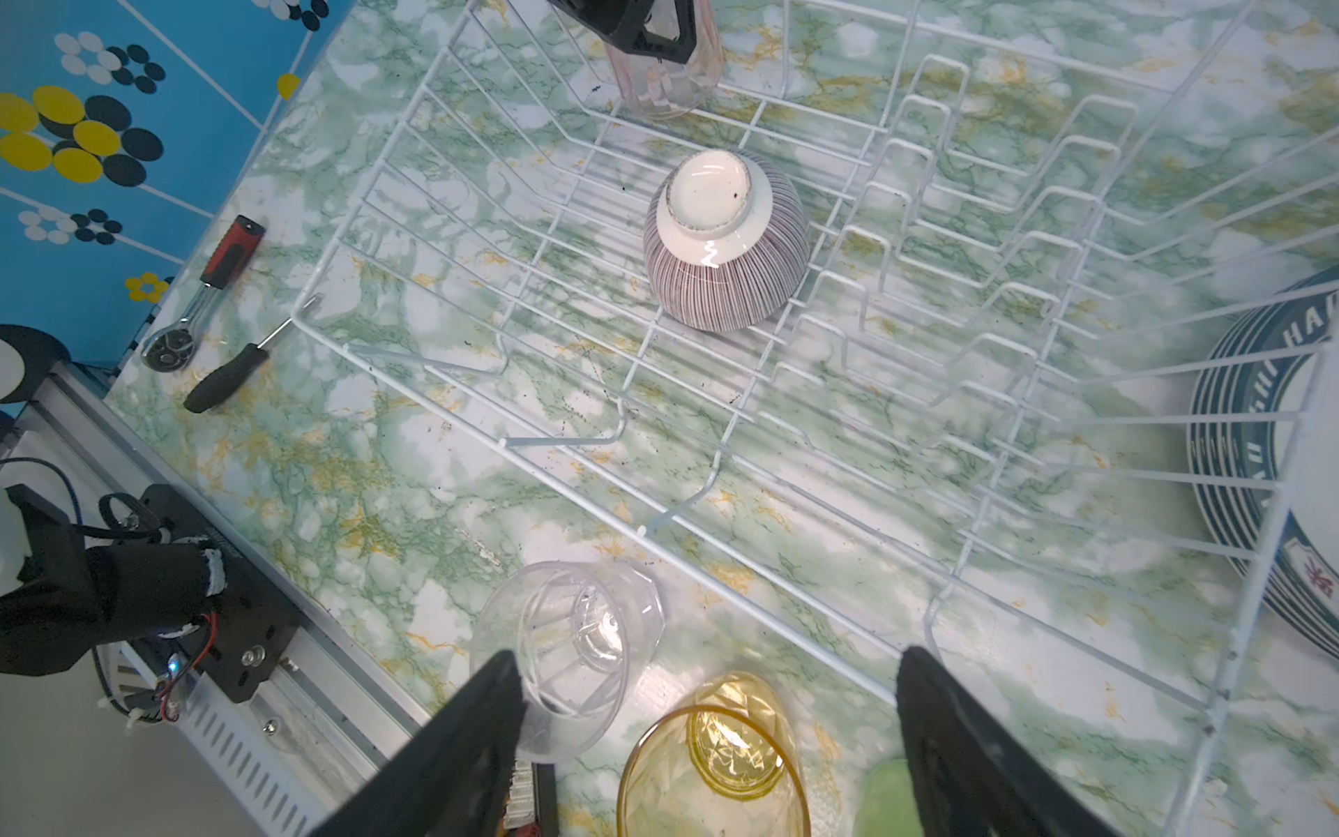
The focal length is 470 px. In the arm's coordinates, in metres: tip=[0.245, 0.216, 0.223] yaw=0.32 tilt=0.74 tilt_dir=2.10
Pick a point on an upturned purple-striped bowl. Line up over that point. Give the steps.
Upturned purple-striped bowl: pixel (724, 246)
Spot straight below the gripper: (747, 603)
Gap right in the image ~ -0.012 m
Gap up in the image ~ 0.173 m
Image right, in the arm's axes = (cos(yaw), sin(yaw)) = (cos(0.32), sin(0.32)) = (0.949, 0.315)
Image up, in the arm's axes = (-sin(yaw), cos(yaw)) = (-0.315, 0.949)
Move = gap right * image right + gap up * image up = -0.012 * (0.949, 0.315) + 0.173 * (-0.315, 0.949) = (-0.066, 0.160) m
New position = tip + move = (0.245, 0.216) + (-0.066, 0.160) = (0.179, 0.376) m
Length of the move = sqrt((-0.066)**2 + 0.160**2) = 0.173 m
Lined up before the move (within 0.02 m)? 0.173 >= 0.02, so no
